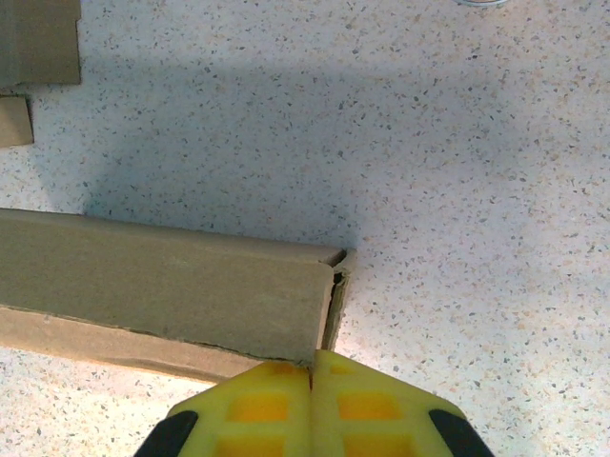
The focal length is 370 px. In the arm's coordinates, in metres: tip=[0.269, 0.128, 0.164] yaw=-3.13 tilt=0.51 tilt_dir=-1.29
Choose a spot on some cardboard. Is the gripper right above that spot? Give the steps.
Cardboard: at (15, 128)
Where the gripper would land: (346, 292)
Error right in the picture ≈ -0.247 m
Error up in the picture ≈ 0.123 m
Picture right, in the arm's axes = (cos(yaw), sin(yaw)) = (cos(-3.13), sin(-3.13)) = (-1.000, -0.012)
Picture up, in the arm's axes = (-sin(yaw), cos(yaw)) = (0.012, -1.000)
Move = error right × picture right + error up × picture up = -0.247 × (-1.000, -0.012) + 0.123 × (0.012, -1.000) = (0.248, -0.120) m
Target = tip + move = (0.269, 0.128) + (0.248, -0.120) = (0.517, 0.008) m
Distance to move = √(0.248² + (-0.120)²) = 0.276 m
Lined up (within 0.02 m)? 0.276 ≥ 0.02, so no
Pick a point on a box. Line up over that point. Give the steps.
Box: at (39, 37)
Where the gripper would land: (346, 292)
Error right in the picture ≈ -0.216 m
Error up in the picture ≈ 0.184 m
Picture right, in the arm's axes = (cos(yaw), sin(yaw)) = (cos(-3.13), sin(-3.13)) = (-1.000, -0.012)
Picture up, in the arm's axes = (-sin(yaw), cos(yaw)) = (0.012, -1.000)
Move = error right × picture right + error up × picture up = -0.216 × (-1.000, -0.012) + 0.184 × (0.012, -1.000) = (0.218, -0.181) m
Target = tip + move = (0.269, 0.128) + (0.218, -0.181) = (0.487, -0.053) m
Distance to move = √(0.218² + (-0.181)²) = 0.283 m
Lined up before the move (within 0.02 m)? 0.283 ≥ 0.02, so no
